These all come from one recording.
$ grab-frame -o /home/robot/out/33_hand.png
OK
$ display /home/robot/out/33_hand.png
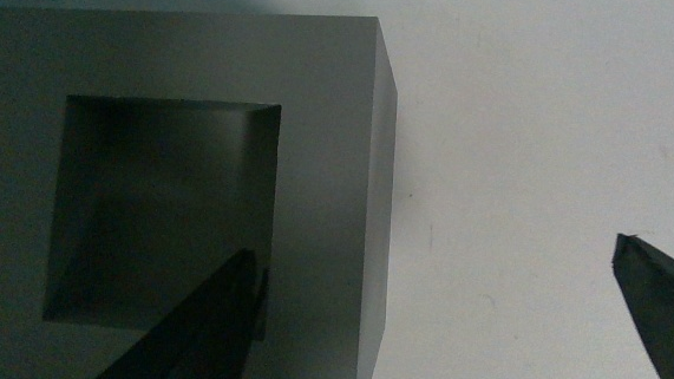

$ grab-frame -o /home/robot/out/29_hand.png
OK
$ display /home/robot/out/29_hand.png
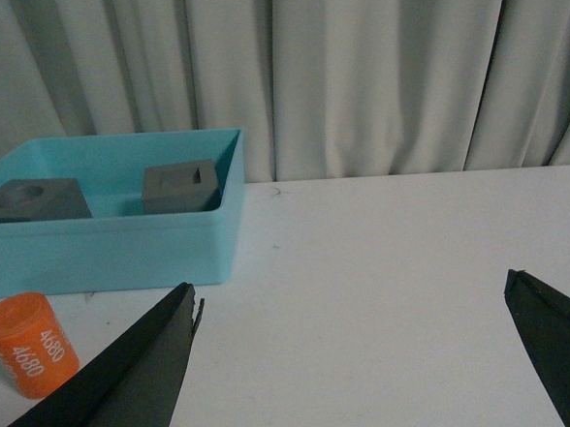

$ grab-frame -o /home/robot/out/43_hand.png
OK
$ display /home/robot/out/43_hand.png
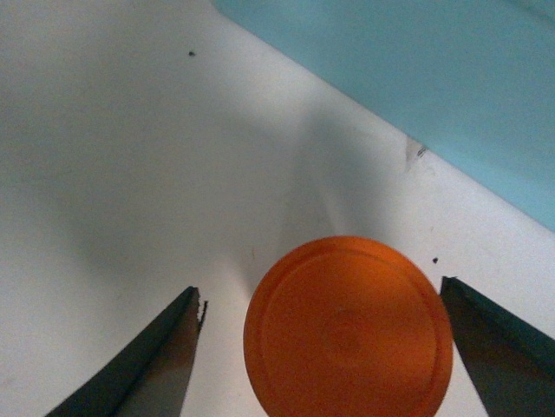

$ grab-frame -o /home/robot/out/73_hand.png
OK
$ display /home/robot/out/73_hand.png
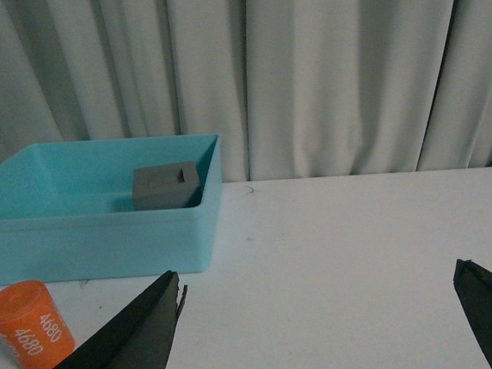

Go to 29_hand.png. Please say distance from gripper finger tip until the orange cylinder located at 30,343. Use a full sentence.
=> The distance from the fingertips to the orange cylinder located at 30,343 is 308mm.
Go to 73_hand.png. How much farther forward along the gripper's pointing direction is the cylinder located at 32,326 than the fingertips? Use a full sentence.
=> Looking down the gripper's axis, the fingertips are behind the cylinder located at 32,326 by 123mm.
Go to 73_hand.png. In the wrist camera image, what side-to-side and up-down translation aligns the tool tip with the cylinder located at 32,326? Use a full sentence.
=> The end effector points straight at the cylinder located at 32,326 after shifting 221mm to the left and 176mm down.
